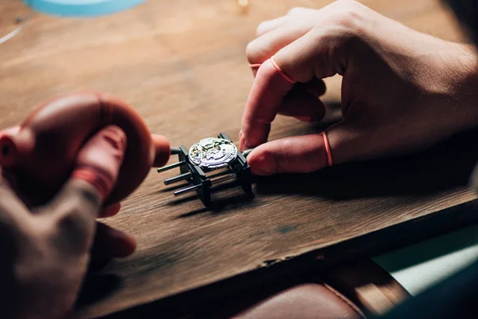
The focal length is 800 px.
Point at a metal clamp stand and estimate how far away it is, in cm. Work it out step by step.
Location: (201, 176)
Endpoints: (158, 172), (250, 173)
Size in pixels = √((250 - 158)² + (173 - 172)²) = 92 px
Real size ≈ 4.9 cm
Depth = focal length · real size / size in pixels = 800 · 4.9 / 92 = 42.6 cm
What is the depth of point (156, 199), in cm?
43.2
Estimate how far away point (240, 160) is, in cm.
42.7
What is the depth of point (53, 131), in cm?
34.7
